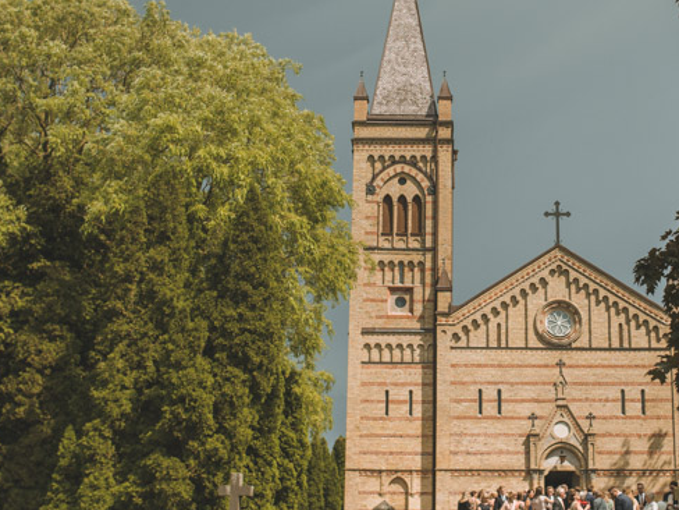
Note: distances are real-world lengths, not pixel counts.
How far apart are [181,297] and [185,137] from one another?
3.95 meters

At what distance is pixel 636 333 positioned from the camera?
40898 mm

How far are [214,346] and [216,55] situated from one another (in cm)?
925

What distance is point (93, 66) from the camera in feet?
83.3

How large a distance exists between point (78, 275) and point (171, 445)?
5.68 meters

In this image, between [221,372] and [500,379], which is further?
[500,379]

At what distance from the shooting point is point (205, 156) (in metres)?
23.8

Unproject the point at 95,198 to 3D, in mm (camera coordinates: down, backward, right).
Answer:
(-1382, -23399, -5866)

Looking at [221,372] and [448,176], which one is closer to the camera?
[221,372]

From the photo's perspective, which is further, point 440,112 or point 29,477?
point 440,112

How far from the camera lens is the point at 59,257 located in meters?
25.5

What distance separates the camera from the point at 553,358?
134 ft

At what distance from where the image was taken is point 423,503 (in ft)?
132

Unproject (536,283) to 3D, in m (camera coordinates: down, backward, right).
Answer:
(1.30, -41.69, 8.89)

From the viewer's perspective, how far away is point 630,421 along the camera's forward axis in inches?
1572

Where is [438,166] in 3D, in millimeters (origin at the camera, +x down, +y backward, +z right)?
(-4188, -44019, 4724)

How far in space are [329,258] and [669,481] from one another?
67.8 feet

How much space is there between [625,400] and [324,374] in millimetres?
16783

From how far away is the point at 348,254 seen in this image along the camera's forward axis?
2895cm

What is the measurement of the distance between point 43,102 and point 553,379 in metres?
25.3

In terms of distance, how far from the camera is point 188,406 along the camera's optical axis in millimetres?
21060
